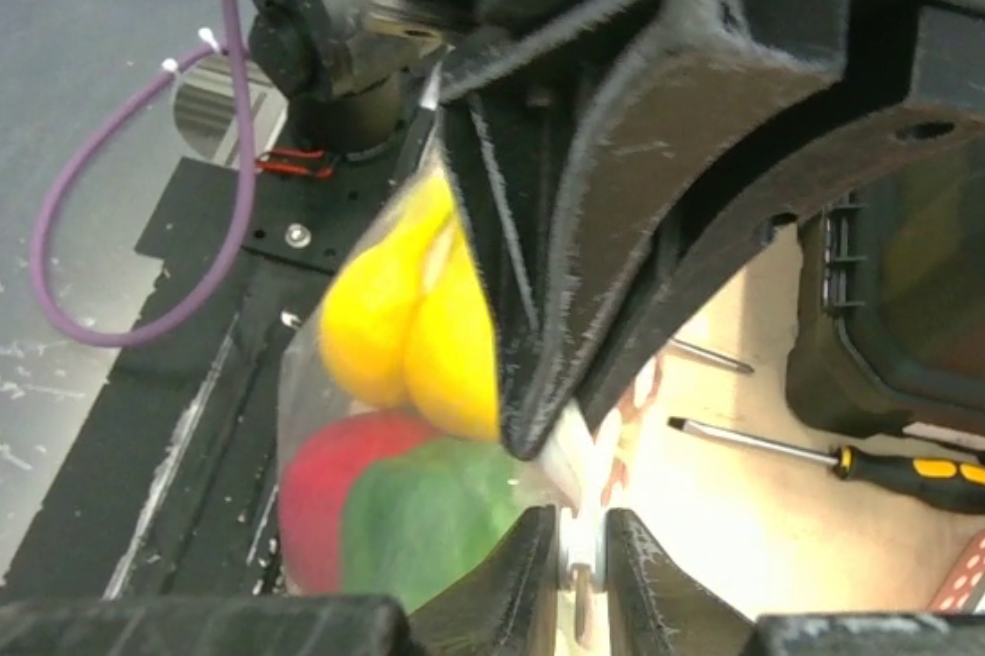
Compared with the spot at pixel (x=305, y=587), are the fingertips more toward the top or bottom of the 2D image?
top
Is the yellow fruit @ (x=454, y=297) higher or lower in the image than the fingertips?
higher
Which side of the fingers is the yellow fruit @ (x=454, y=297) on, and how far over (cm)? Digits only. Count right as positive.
-3.7
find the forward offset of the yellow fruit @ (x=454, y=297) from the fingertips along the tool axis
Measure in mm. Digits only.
94
